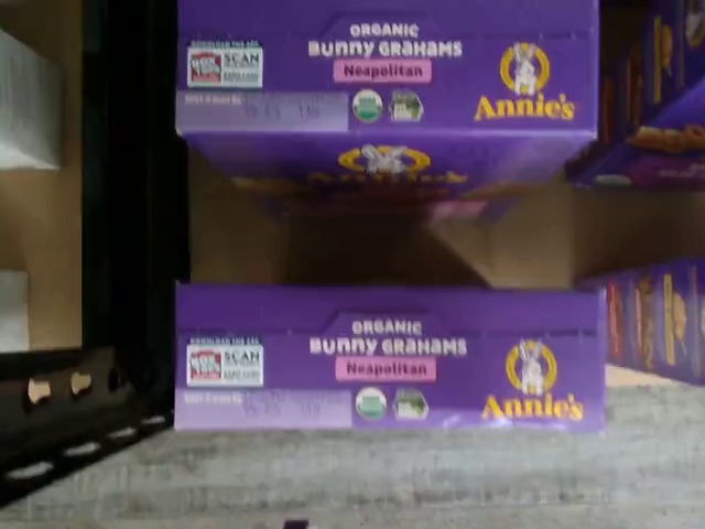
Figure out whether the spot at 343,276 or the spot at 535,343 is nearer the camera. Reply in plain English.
The nearer one is the spot at 535,343.
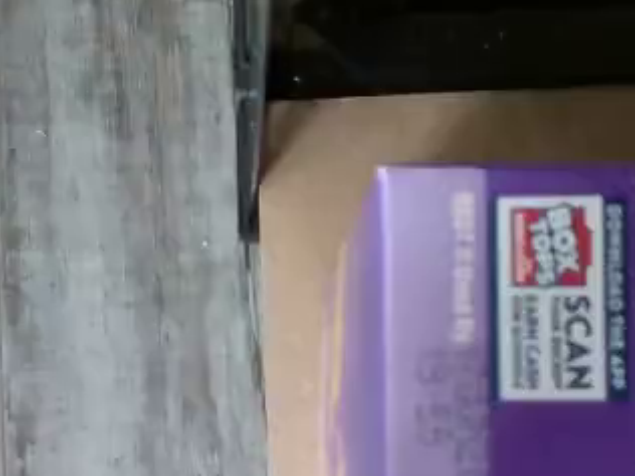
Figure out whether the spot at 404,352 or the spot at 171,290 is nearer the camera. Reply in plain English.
The nearer one is the spot at 404,352.
